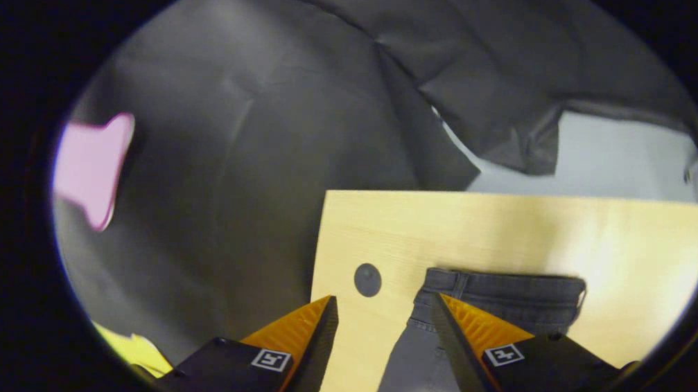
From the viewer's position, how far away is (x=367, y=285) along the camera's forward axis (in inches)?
11.47

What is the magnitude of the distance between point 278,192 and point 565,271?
40.3cm

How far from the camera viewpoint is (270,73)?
0.31m

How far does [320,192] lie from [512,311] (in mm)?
362

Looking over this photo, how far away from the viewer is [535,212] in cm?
15.3

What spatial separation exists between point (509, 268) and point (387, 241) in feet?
0.52

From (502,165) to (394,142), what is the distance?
1.925 feet

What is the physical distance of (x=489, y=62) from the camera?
418 mm

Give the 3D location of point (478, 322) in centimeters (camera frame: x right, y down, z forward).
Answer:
(6.6, 7.6, 8.4)

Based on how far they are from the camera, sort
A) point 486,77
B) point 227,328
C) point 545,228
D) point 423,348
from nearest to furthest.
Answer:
point 545,228 → point 423,348 → point 227,328 → point 486,77

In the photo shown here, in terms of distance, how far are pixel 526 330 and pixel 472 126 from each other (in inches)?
28.38

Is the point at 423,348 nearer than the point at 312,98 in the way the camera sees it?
Yes

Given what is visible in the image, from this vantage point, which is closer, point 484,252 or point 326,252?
point 484,252

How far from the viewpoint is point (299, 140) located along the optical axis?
14.61 inches

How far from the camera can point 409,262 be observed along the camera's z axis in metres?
0.25

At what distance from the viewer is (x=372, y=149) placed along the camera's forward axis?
44.6 centimetres

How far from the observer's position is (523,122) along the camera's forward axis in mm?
614

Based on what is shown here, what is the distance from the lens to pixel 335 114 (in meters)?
0.39

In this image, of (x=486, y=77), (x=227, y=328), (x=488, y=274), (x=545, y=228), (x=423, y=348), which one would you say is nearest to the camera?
(x=545, y=228)

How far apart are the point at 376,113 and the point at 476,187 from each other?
0.68 metres

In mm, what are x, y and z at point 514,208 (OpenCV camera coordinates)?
(159, 11, 171)

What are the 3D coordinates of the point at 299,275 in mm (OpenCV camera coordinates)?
(-97, 166, 387)

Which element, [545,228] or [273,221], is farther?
[273,221]
